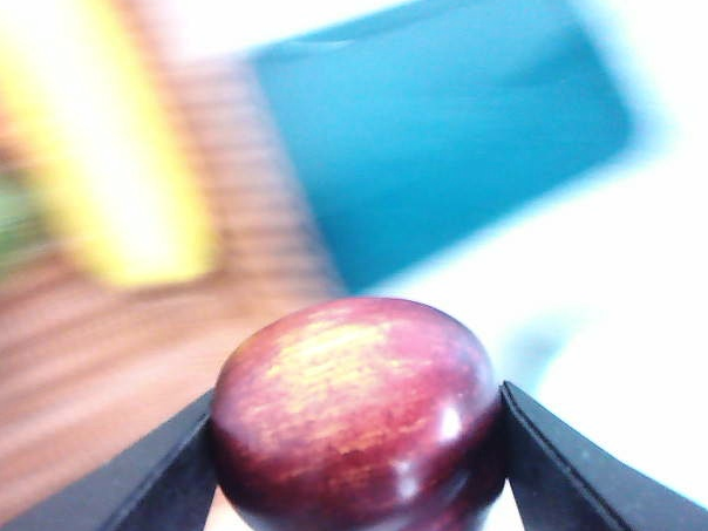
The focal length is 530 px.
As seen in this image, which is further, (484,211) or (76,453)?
(484,211)

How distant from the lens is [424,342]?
106 millimetres

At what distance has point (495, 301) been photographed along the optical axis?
1.048 feet

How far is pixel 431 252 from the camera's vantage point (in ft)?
1.04

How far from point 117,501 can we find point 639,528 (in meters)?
0.07

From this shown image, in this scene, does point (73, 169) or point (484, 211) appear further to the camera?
point (484, 211)

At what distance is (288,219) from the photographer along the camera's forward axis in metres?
0.30

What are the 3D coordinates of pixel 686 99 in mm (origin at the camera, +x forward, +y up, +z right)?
(381, 120, 239)

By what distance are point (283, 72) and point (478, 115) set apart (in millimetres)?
125

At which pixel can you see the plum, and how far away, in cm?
[355, 419], 9.4 cm

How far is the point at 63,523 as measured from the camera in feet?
0.24

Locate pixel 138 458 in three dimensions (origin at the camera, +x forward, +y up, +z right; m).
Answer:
(0.089, -0.032, -0.036)

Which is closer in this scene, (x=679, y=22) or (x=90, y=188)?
(x=90, y=188)

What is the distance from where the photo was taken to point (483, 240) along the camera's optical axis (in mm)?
325

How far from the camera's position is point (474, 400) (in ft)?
0.34

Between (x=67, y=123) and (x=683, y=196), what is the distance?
37.5 centimetres

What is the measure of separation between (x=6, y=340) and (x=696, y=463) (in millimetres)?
397

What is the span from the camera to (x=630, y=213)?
0.35 meters
